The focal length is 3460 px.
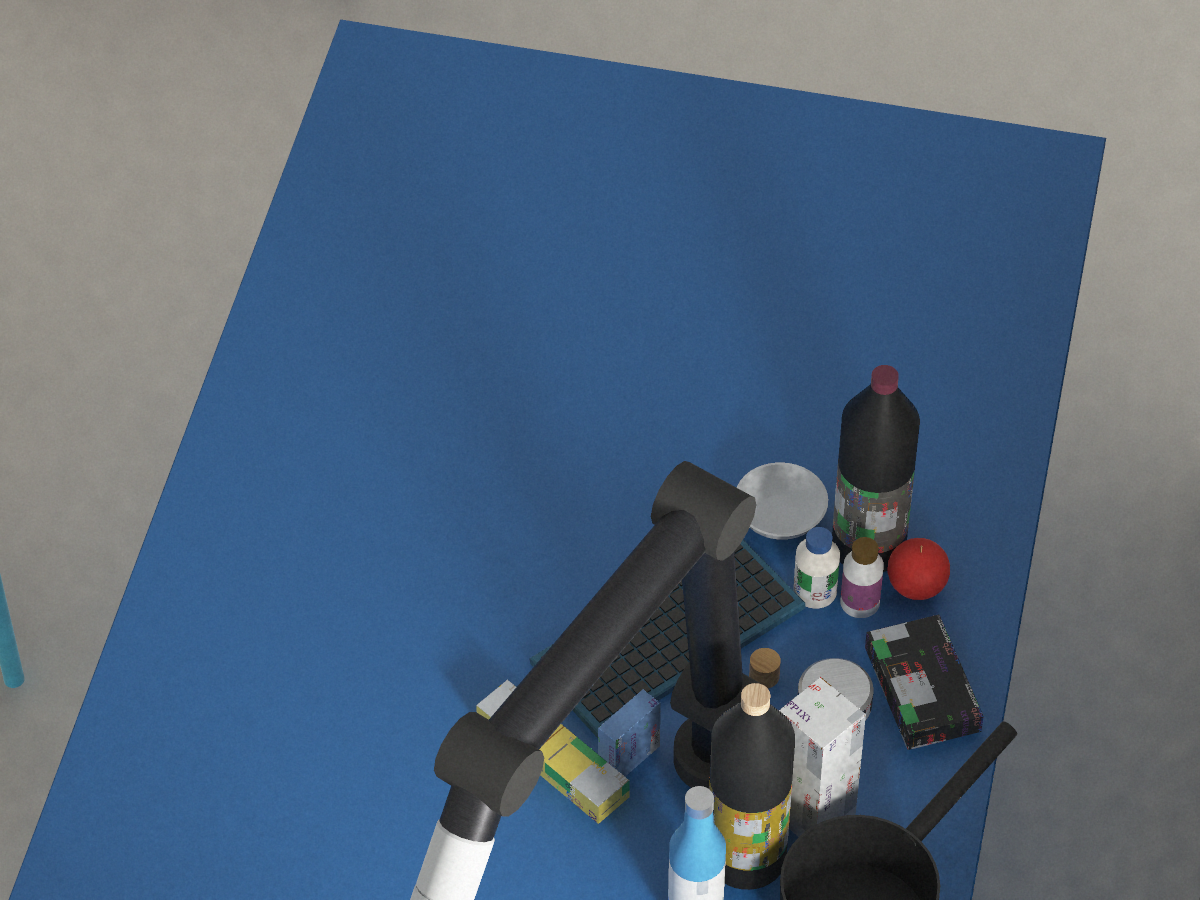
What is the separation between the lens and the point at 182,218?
17.171ft

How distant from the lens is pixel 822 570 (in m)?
3.965

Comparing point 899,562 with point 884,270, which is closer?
point 899,562

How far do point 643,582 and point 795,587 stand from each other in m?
0.643

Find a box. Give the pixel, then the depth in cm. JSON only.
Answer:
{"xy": [824, 755], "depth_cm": 367.0}

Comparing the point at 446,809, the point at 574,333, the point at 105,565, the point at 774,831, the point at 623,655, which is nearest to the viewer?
the point at 446,809

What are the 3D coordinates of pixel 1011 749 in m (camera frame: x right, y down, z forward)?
(0.550, 0.401, 4.634)

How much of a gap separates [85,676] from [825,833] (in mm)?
1356

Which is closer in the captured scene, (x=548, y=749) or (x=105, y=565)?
(x=548, y=749)

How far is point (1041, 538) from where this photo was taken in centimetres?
485.3

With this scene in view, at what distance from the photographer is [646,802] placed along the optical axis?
385.6 cm

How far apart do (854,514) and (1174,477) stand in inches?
42.60

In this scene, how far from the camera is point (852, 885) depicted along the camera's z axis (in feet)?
12.416

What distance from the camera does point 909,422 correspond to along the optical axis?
3873 mm

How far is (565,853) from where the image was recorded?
381.5 centimetres

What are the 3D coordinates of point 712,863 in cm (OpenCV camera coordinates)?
(11.8, 43.5, 364.1)

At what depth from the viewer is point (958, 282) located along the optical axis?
4.333 m

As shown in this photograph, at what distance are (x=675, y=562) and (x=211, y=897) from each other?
723mm
